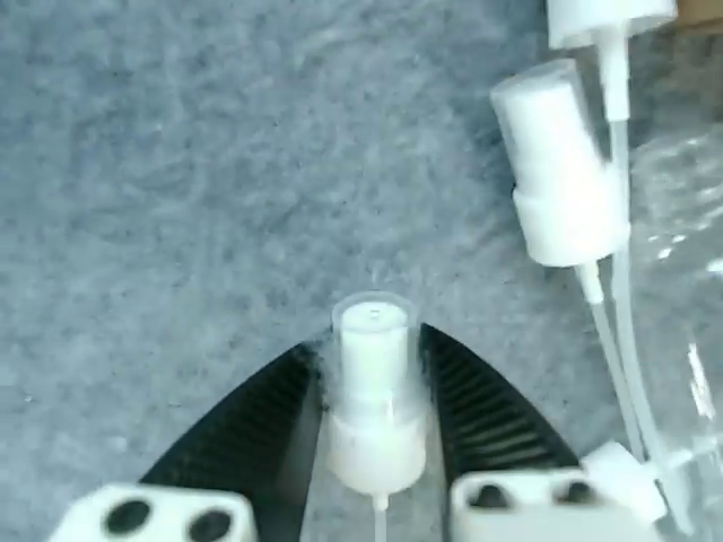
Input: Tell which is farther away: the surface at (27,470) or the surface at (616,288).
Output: The surface at (27,470) is deeper.
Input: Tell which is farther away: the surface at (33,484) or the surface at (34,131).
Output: The surface at (33,484) is deeper.
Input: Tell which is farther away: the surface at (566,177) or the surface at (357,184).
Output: The surface at (357,184) is deeper.
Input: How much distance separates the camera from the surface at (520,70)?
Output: That's 11.7 cm.
